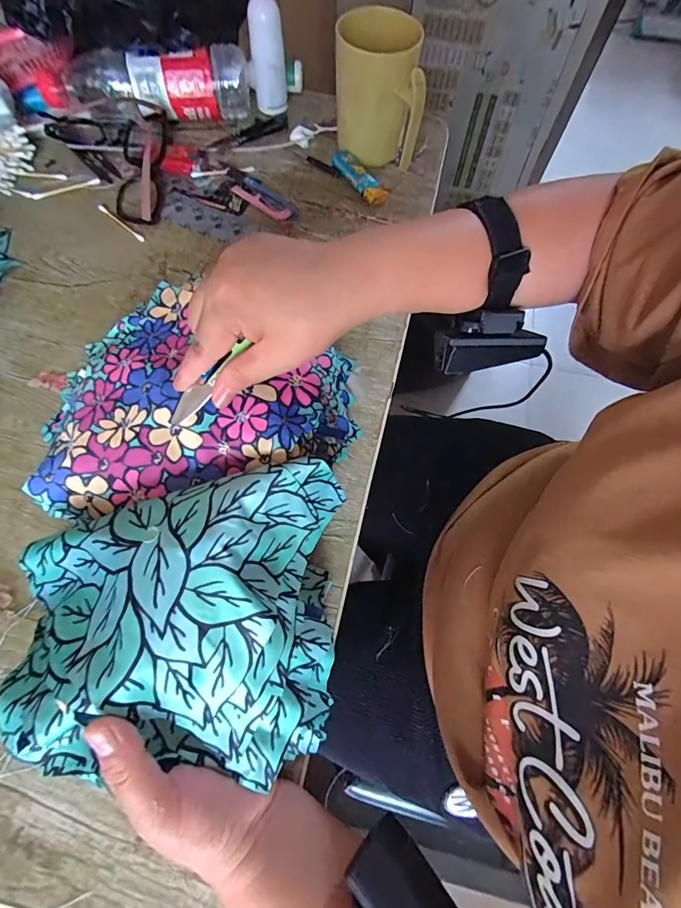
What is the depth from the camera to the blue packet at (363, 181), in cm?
45.6
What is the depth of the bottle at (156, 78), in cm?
45.5
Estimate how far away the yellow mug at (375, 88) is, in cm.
43.2
